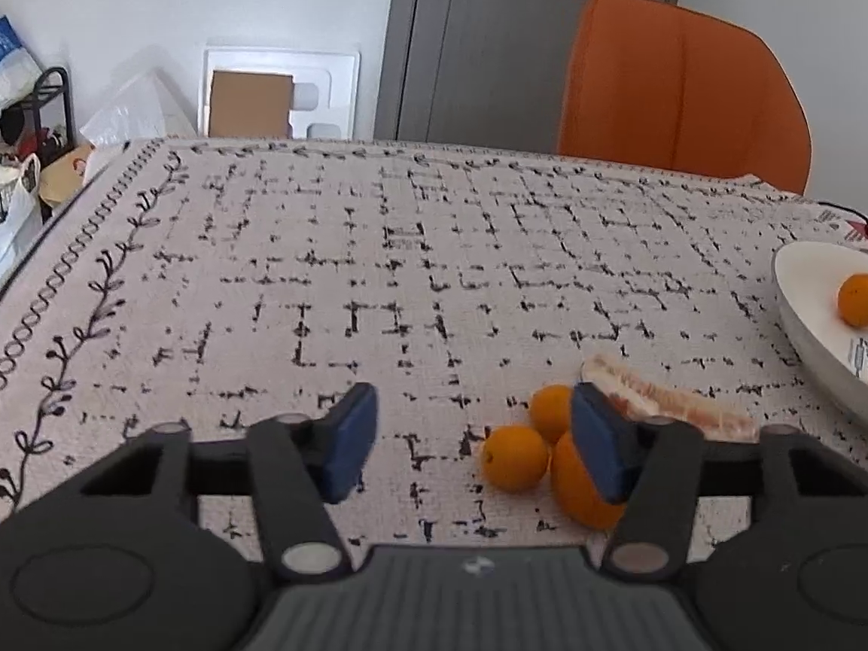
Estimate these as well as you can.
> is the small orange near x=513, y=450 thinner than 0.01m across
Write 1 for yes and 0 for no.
0
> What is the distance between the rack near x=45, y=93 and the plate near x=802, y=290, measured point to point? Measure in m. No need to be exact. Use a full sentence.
Measured point to point, the rack near x=45, y=93 and the plate near x=802, y=290 are 1.83m apart.
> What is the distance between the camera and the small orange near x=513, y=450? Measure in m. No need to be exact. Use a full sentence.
The small orange near x=513, y=450 has a depth from the camera of 0.19m.
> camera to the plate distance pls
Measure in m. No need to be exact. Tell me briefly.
From the lens, the plate is about 0.33m away.
